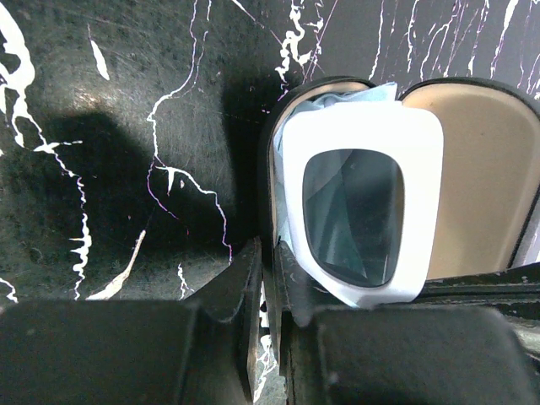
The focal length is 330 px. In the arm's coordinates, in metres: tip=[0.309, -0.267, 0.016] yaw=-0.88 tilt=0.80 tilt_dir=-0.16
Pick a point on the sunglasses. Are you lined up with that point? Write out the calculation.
Sunglasses: at (363, 212)
Going straight down, the gripper lands at: (258, 242)
Offset right in the image ~ 0.007 m
Offset up in the image ~ 0.031 m
Image right, in the arm's axes = (cos(yaw), sin(yaw)) = (cos(-0.88), sin(-0.88)) = (0.637, -0.771)
Image up, in the arm's axes = (-sin(yaw), cos(yaw)) = (0.771, 0.637)
Move = offset right * image right + offset up * image up = 0.007 * (0.637, -0.771) + 0.031 * (0.771, 0.637) = (0.028, 0.014) m
New position = tip + move = (0.309, -0.267) + (0.028, 0.014) = (0.337, -0.253) m
Length of the move = sqrt(0.028**2 + 0.014**2) = 0.031 m
Lined up (within 0.02 m)? 0.031 >= 0.02, so no
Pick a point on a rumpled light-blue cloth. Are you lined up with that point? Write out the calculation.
Rumpled light-blue cloth: at (371, 94)
Going straight down, the gripper lands at: (258, 242)
Offset right in the image ~ 0.028 m
Offset up in the image ~ 0.067 m
Image right, in the arm's axes = (cos(yaw), sin(yaw)) = (cos(-0.88), sin(-0.88)) = (0.637, -0.771)
Image up, in the arm's axes = (-sin(yaw), cos(yaw)) = (0.771, 0.637)
Move = offset right * image right + offset up * image up = 0.028 * (0.637, -0.771) + 0.067 * (0.771, 0.637) = (0.069, 0.021) m
New position = tip + move = (0.309, -0.267) + (0.069, 0.021) = (0.378, -0.246) m
Length of the move = sqrt(0.069**2 + 0.021**2) = 0.072 m
Lined up (within 0.02 m)? 0.072 >= 0.02, so no
